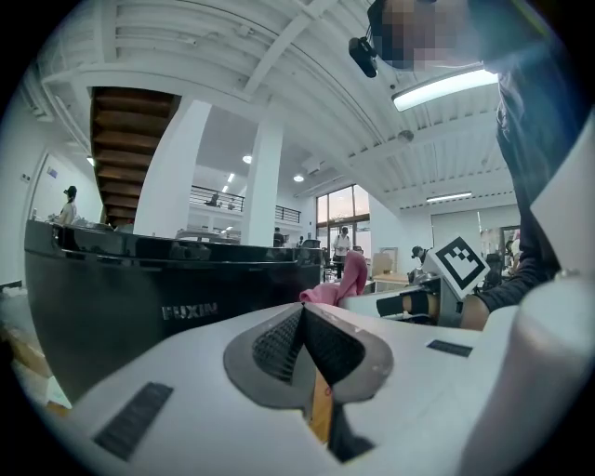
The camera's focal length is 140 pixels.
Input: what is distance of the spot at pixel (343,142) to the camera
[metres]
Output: 1.944 metres.
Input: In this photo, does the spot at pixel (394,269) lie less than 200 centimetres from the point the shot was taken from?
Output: No.
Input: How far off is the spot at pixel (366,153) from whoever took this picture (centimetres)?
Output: It's roughly 202.2 centimetres from the lens.
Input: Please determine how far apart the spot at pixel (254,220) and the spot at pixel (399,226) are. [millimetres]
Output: approx 5141 millimetres
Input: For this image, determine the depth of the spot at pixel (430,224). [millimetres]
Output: Around 3608 millimetres.
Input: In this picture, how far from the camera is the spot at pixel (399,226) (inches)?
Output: Somewhere near 173.7 inches.
